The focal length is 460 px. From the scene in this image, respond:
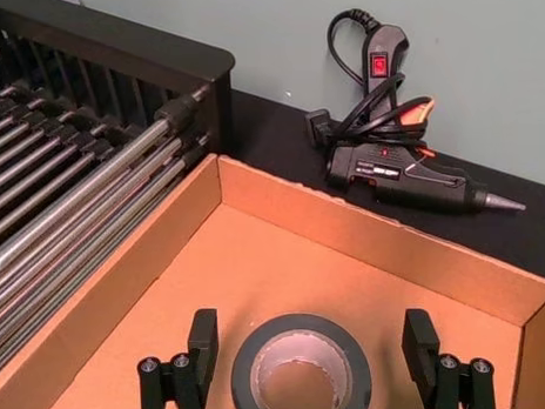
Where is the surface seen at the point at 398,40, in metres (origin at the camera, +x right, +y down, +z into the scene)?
(0.077, -0.100, 0.273)

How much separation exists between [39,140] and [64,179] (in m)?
0.054

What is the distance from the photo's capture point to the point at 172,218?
25.1cm

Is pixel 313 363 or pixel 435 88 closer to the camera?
pixel 313 363

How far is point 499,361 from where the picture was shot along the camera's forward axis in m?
0.227

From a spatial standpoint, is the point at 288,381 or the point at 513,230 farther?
the point at 513,230

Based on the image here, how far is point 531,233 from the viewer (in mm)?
283

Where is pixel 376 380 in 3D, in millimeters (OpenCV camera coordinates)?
(50, 84, 222)

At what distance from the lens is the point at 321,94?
0.353 m

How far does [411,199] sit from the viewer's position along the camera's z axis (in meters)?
0.290

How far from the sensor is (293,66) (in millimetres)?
348

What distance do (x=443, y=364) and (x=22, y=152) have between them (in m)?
0.300

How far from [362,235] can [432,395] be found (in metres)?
0.112

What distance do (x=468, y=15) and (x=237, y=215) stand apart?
0.183 meters

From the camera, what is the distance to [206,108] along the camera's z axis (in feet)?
0.838

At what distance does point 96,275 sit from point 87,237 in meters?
0.018

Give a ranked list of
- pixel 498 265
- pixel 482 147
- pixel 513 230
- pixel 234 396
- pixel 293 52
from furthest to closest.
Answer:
pixel 293 52 → pixel 482 147 → pixel 513 230 → pixel 498 265 → pixel 234 396

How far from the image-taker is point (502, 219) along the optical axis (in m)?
0.291

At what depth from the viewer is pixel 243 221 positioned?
0.290 meters

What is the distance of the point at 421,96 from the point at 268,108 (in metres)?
0.124

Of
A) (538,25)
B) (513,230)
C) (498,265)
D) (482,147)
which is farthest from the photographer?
(482,147)

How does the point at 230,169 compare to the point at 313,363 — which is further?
the point at 230,169

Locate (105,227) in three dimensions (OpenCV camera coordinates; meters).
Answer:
(-0.080, 0.011, 0.226)
